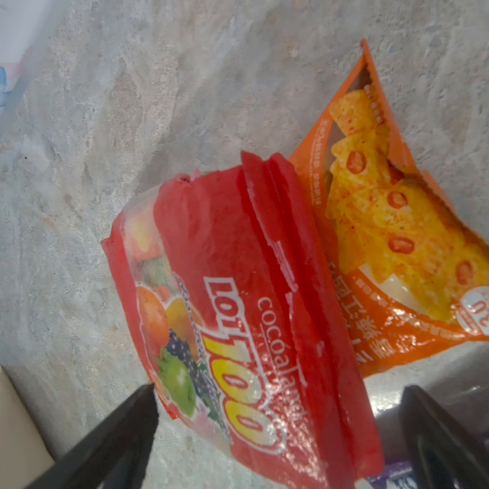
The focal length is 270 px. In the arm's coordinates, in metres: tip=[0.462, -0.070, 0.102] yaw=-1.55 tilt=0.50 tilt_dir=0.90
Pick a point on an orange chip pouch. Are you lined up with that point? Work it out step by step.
Orange chip pouch: at (417, 254)
Spot straight below the gripper: (285, 401)
Gap right in the image ≈ 0.040 m
Gap up in the image ≈ 0.045 m
Image right, in the arm's axes = (cos(yaw), sin(yaw)) = (cos(-1.55), sin(-1.55)) = (0.021, -1.000)
Image up, in the arm's axes = (-sin(yaw), cos(yaw)) = (1.000, 0.021)
Move = gap right × image right + gap up × image up = 0.040 × (0.021, -1.000) + 0.045 × (1.000, 0.021) = (0.046, -0.039) m
Goal = tip + move = (0.462, -0.070) + (0.046, -0.039) = (0.508, -0.109) m
Length of the move = √(0.046² + (-0.039)²) = 0.060 m
Lined up (within 0.02 m)? 0.060 ≥ 0.02, so no
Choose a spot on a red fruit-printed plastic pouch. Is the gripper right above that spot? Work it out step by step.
Red fruit-printed plastic pouch: at (247, 296)
Spot straight below the gripper: (285, 401)
Gap right in the image ≈ -0.014 m
Gap up in the image ≈ 0.033 m
Image right, in the arm's axes = (cos(yaw), sin(yaw)) = (cos(-1.55), sin(-1.55)) = (0.021, -1.000)
Image up, in the arm's axes = (-sin(yaw), cos(yaw)) = (1.000, 0.021)
Move = gap right × image right + gap up × image up = -0.014 × (0.021, -1.000) + 0.033 × (1.000, 0.021) = (0.033, 0.015) m
Goal = tip + move = (0.462, -0.070) + (0.033, 0.015) = (0.495, -0.055) m
Length of the move = √(0.033² + 0.015²) = 0.036 m
Lined up (within 0.02 m)? 0.036 ≥ 0.02, so no
